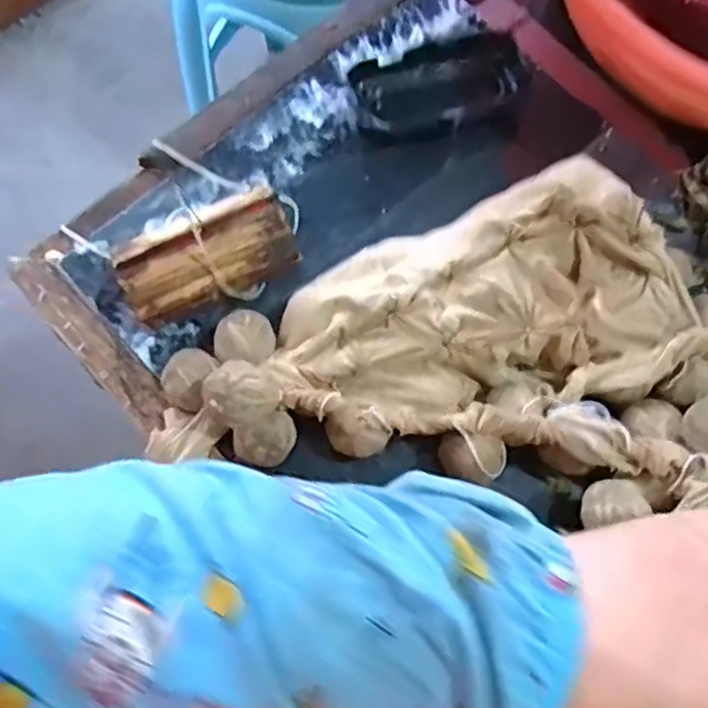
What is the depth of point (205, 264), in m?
0.383
